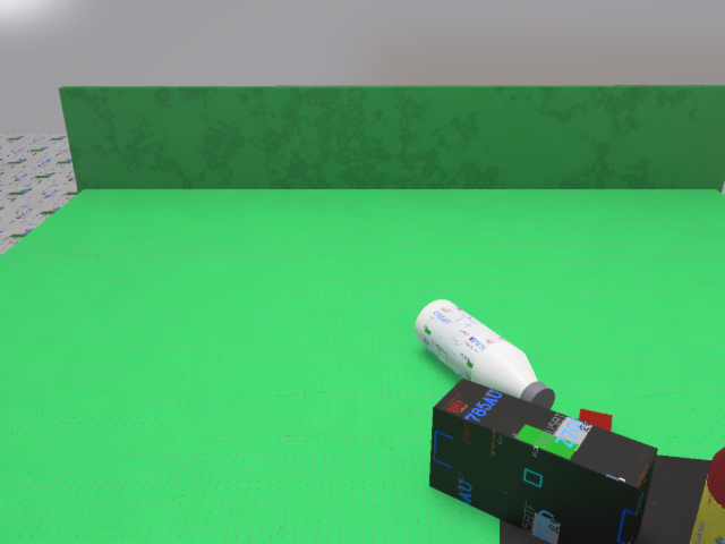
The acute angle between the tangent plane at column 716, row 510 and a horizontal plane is 90°.
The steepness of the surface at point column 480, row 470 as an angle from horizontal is 90°.
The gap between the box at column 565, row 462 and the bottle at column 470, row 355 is 6.1 cm.
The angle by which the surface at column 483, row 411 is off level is 0°.
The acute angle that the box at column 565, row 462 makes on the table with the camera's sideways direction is 35°.
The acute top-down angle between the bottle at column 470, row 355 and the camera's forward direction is 28°.
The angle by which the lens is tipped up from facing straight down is 65°.
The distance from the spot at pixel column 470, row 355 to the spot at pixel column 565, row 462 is 19.6 cm.
